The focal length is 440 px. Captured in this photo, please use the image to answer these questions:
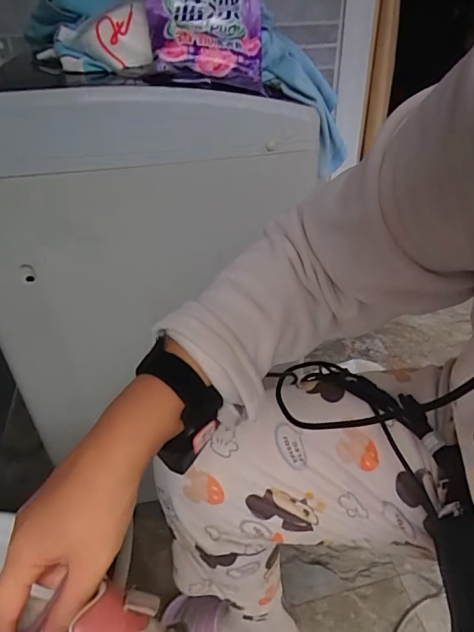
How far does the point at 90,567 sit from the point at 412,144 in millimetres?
324

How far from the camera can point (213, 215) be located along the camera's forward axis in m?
0.645

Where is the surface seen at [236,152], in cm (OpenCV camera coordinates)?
(-0.1, -21.2, 56.7)

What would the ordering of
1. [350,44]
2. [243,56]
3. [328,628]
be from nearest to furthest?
[243,56] → [328,628] → [350,44]

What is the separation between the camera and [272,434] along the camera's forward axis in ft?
1.619

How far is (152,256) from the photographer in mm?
662

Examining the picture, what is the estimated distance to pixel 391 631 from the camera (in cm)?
83.0

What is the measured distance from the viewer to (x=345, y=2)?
34.78 inches

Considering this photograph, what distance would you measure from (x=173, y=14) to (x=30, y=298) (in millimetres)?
424

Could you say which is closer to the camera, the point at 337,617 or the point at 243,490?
the point at 243,490

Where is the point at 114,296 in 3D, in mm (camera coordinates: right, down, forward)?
(-190, -31, 693)

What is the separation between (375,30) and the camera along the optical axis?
1.063 metres

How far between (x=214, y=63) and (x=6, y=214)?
12.54 inches

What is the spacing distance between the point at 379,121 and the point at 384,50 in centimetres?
19.5

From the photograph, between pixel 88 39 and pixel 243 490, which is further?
pixel 88 39

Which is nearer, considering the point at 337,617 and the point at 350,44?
the point at 337,617

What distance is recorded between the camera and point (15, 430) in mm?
1287

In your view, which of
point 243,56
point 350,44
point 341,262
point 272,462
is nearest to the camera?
point 341,262

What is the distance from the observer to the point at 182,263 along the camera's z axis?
68.9cm

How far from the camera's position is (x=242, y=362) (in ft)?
1.065

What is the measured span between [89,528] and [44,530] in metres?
0.027

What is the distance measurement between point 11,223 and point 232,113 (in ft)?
1.016

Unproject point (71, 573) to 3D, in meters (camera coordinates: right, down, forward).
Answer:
(-0.100, 0.156, 0.281)
